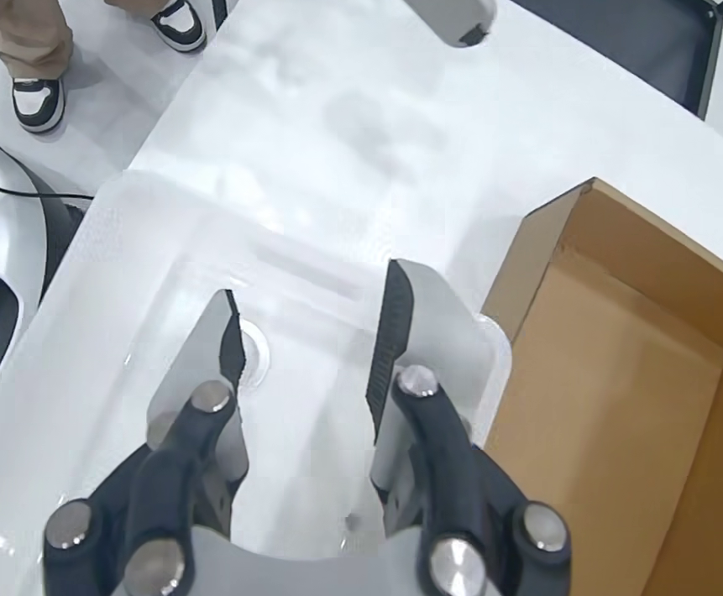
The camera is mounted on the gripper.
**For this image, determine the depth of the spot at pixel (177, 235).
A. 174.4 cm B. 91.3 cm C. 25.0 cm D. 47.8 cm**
C

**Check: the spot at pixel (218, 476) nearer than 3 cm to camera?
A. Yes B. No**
B

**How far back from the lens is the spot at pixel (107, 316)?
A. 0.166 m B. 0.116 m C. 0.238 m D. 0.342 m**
C

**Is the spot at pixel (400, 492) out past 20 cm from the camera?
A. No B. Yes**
A

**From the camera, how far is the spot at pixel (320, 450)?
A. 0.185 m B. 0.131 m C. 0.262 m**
C

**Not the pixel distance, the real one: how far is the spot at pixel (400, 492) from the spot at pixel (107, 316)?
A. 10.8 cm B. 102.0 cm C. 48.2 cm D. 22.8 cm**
D

